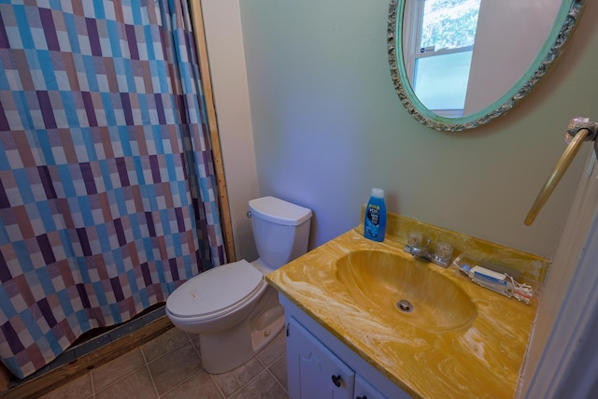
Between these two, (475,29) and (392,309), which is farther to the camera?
(392,309)

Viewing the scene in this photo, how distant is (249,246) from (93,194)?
95cm

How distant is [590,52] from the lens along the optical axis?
583 millimetres

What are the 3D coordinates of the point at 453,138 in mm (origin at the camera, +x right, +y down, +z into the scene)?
(501, -197, 820)

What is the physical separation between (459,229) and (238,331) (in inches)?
46.3

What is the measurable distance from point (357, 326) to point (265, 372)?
996 millimetres

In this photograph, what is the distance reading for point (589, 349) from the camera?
22 centimetres

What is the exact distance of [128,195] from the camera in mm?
1401

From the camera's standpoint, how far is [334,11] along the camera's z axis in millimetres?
1010

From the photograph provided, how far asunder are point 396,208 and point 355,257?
0.26 m

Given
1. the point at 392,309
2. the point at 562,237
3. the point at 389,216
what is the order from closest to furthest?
the point at 562,237, the point at 392,309, the point at 389,216

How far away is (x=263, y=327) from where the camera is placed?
154 centimetres

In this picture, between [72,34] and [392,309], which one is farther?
[72,34]

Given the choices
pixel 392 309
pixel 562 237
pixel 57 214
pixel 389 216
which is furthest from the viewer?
pixel 57 214

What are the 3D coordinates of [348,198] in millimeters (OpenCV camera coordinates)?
(232, -4, 1177)

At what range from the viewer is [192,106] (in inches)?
54.9

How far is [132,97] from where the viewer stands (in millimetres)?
1290

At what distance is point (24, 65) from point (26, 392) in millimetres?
1522

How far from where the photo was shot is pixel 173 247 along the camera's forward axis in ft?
5.22

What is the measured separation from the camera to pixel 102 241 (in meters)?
1.37

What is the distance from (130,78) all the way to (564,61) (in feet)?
5.41

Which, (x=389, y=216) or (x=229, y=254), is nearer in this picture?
(x=389, y=216)

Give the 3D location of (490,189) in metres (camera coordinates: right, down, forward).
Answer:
(0.59, -0.03, 0.78)
